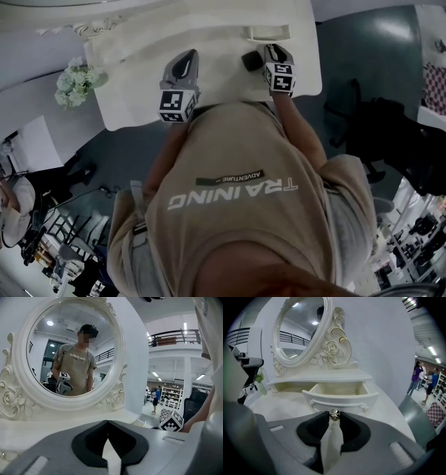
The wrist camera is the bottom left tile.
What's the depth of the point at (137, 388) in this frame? 632 millimeters
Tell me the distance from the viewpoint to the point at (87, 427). 70 millimeters
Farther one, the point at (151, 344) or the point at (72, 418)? The point at (151, 344)
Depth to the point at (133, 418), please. 326 millimeters
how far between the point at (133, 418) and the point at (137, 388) 371 millimeters
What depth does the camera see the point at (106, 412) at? 360 millimeters
